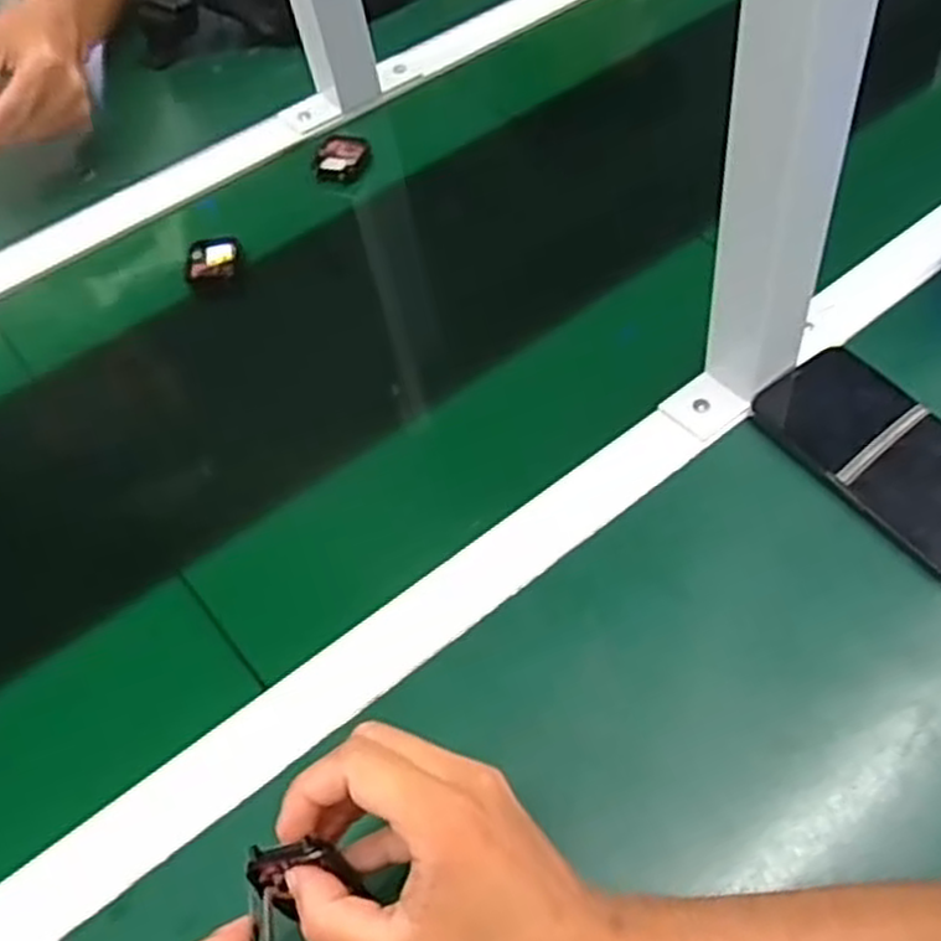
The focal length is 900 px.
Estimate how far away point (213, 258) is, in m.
0.634
